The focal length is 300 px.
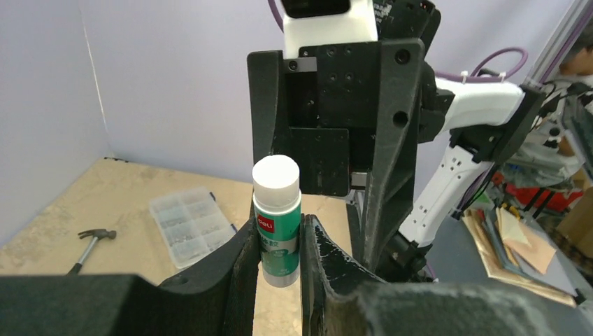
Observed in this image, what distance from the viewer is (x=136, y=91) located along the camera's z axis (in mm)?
769

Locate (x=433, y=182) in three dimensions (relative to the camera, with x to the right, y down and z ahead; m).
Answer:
(0.239, 0.021, 0.542)

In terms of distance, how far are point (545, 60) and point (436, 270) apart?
20.88 inches

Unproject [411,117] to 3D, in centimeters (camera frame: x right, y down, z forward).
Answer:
(5.7, -2.7, 15.4)

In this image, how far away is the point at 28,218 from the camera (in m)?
0.625

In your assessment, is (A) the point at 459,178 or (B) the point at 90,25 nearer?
(A) the point at 459,178

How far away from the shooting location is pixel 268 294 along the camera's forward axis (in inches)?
23.47

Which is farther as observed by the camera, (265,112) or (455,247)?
(455,247)

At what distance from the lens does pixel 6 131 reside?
0.549 metres

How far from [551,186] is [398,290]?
1.888 metres

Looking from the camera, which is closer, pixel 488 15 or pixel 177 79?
pixel 488 15

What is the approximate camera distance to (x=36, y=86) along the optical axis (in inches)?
23.40

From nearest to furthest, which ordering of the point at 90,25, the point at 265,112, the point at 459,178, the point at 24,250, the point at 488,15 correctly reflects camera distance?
1. the point at 265,112
2. the point at 459,178
3. the point at 24,250
4. the point at 488,15
5. the point at 90,25

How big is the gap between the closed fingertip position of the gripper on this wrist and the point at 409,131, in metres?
0.078

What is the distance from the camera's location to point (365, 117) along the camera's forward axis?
181 mm

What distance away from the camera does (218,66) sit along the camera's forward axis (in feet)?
2.356

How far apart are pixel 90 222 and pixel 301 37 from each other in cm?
68.6

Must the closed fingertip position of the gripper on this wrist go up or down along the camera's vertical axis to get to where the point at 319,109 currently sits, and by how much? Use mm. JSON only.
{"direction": "up", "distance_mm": 63}

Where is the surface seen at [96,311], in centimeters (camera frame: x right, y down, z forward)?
(-2.2, 1.5, 3.2)

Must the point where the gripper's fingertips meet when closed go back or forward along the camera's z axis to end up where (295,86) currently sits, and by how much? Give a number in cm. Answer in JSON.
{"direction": "forward", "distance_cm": 4.6}

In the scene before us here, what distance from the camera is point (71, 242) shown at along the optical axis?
606 mm

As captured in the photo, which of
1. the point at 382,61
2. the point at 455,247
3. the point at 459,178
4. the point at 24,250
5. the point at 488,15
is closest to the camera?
the point at 382,61

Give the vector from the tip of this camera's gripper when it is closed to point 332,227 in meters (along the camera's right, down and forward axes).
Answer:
(0.090, 0.124, 0.641)

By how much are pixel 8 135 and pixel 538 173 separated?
1852mm

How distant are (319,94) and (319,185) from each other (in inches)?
2.35

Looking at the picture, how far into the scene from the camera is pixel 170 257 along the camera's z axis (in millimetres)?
588

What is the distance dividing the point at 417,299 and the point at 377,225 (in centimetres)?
12.1
